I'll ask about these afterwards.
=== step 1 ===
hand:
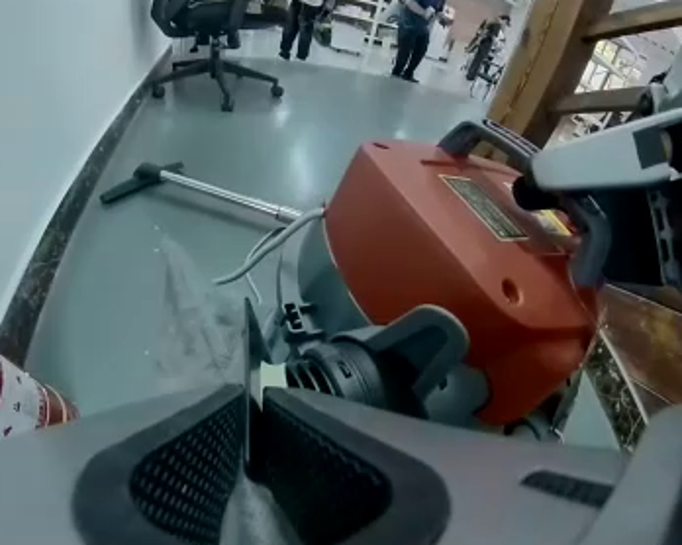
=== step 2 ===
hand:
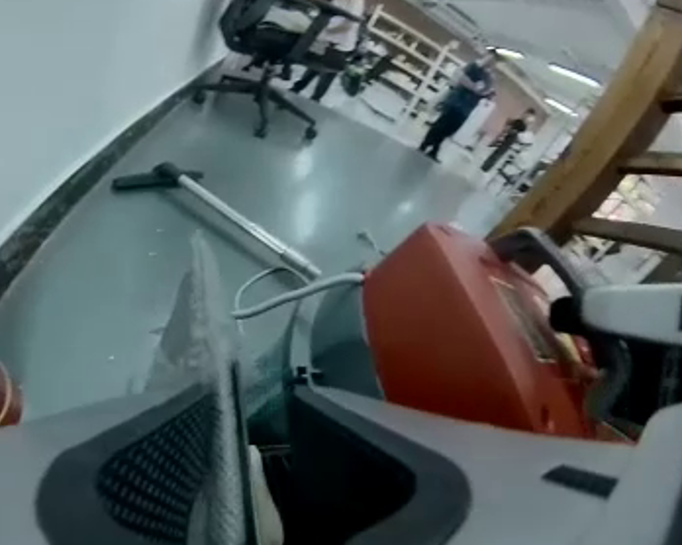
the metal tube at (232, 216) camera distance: 0.667 m
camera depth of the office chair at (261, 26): 0.933 m
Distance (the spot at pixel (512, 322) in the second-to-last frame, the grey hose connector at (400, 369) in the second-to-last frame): 0.053 m
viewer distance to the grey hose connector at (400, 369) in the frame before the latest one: 0.140 m
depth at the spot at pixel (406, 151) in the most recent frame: 2.511 m
